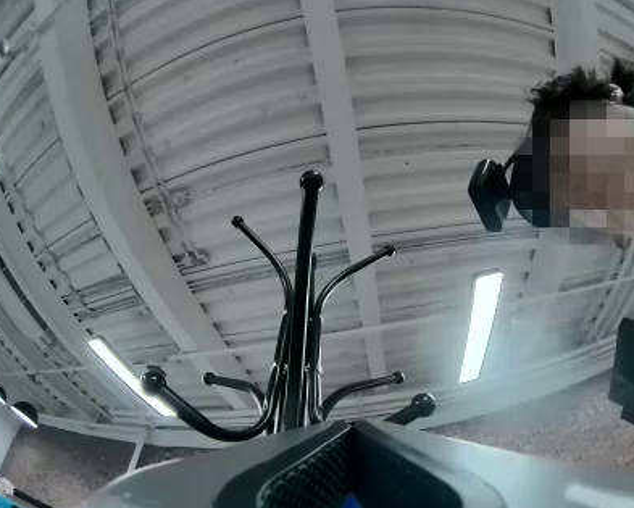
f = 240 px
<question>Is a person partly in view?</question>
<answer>Yes, at the right edge.</answer>
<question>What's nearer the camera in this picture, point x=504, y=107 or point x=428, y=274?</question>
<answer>point x=504, y=107</answer>
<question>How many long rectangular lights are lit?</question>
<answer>There are two long rectangular lights lit.</answer>
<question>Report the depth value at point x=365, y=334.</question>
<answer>1.96 m</answer>
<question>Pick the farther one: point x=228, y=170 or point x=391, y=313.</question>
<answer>point x=391, y=313</answer>
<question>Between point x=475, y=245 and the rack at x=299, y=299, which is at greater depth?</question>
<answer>point x=475, y=245</answer>
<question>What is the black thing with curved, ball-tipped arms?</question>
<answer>It looks like a coat rack.</answer>
